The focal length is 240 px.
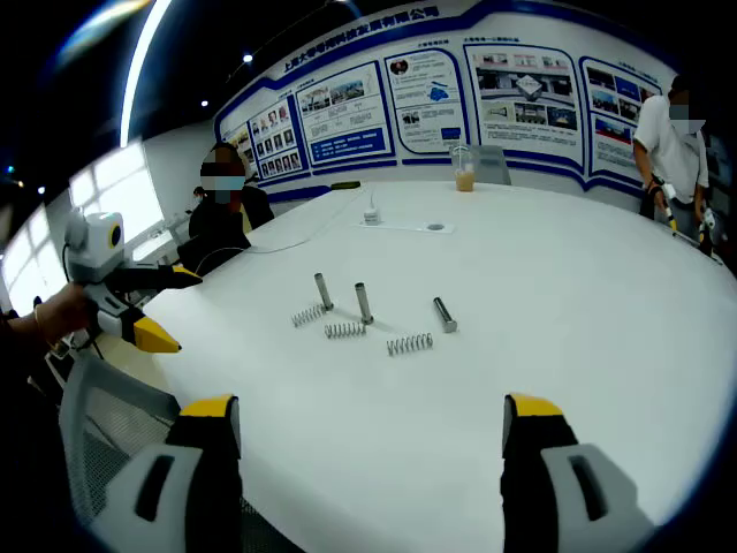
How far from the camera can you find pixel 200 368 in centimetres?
28.1

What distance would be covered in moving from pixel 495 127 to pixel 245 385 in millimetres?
2282

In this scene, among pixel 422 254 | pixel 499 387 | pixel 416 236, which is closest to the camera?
pixel 499 387

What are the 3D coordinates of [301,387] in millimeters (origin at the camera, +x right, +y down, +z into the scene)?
(-80, 114, 244)

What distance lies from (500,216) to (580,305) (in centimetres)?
38.7

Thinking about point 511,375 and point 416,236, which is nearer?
point 511,375

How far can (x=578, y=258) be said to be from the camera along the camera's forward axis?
35.1 centimetres

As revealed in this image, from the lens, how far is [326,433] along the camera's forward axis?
7.65 inches

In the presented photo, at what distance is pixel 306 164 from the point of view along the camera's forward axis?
2824 millimetres

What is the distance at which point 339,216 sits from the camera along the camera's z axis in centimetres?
76.9

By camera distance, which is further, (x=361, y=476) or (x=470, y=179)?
(x=470, y=179)

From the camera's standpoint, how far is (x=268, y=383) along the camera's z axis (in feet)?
0.831

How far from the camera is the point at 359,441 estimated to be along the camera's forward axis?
184 millimetres

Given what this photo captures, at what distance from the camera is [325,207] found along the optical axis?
90.3 centimetres

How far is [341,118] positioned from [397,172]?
90.9cm

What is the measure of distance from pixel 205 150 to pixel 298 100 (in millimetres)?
2637

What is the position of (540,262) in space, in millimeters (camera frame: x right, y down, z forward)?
(307, -42, 365)

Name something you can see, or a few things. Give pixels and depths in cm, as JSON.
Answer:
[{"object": "springs", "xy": [343, 330], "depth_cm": 31.0}]
